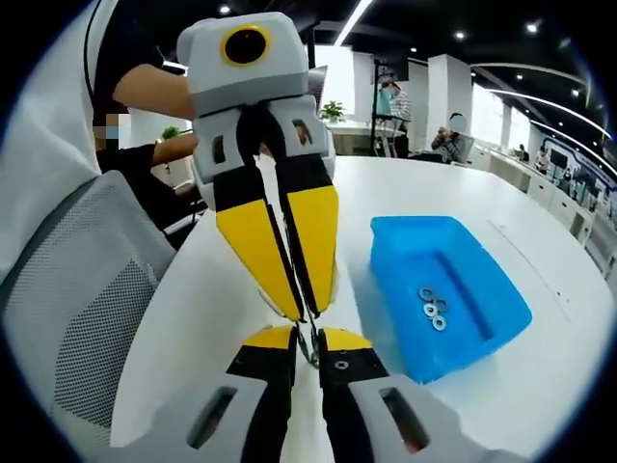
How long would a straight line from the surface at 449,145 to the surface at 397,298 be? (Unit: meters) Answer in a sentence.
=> As the crow flies, the surface at 449,145 to the surface at 397,298 is 2.183 meters.
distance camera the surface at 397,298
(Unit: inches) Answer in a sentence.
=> The distance between the lens and the surface at 397,298 is 6.1 inches.
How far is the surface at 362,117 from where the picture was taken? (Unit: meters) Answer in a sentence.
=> Measured from the camera, the surface at 362,117 is 3.664 meters away.
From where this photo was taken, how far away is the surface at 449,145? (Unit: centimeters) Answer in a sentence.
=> The depth of the surface at 449,145 is 156.2 centimeters.
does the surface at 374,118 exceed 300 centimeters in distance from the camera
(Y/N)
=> N.
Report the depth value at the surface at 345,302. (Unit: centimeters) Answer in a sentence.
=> From the viewpoint of this photo, the surface at 345,302 is 18.5 centimeters away.
